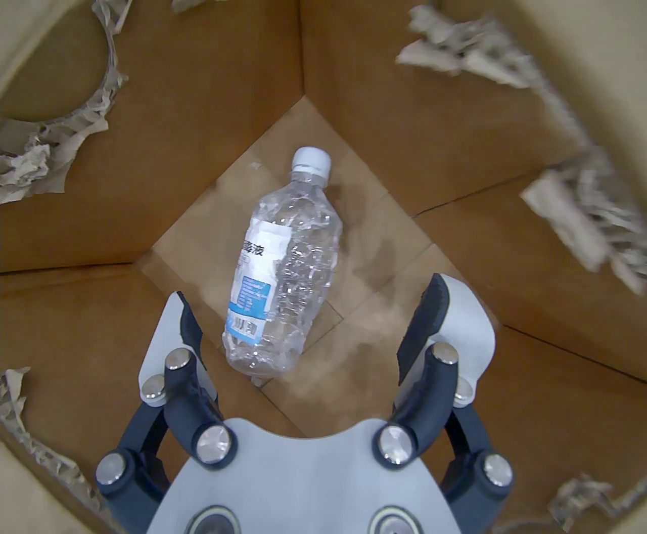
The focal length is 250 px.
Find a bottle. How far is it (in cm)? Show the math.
Location: (288, 255)
Opposite edges: (256, 377), (317, 148)
Apparent size = √((317 - 256)² + (377 - 148)²) = 237 px
Actual size ≈ 18.5 cm
Distance = focal length × actual size / apparent size = 250 × 18.5 / 237 = 19.5 cm
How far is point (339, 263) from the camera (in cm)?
23.6
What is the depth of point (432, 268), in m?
0.235
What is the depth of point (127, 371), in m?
0.152
